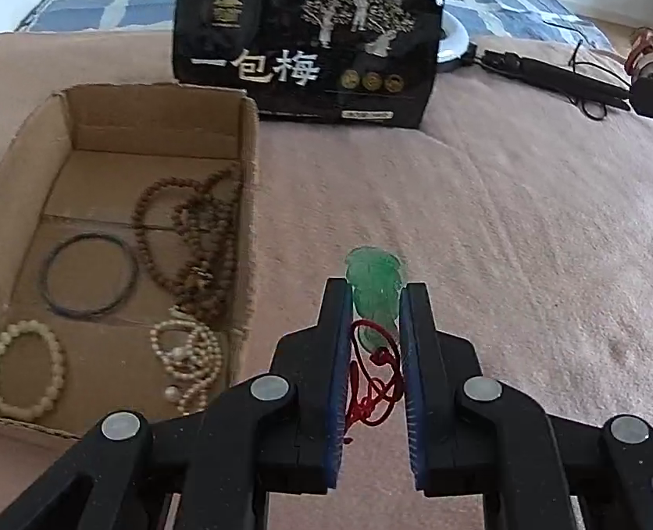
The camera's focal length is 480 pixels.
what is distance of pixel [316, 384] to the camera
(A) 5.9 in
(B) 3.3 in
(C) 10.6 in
B
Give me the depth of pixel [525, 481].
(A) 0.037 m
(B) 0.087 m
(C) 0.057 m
C
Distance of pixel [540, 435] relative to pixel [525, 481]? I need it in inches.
0.4 in.
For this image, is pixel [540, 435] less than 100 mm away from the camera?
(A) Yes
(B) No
A
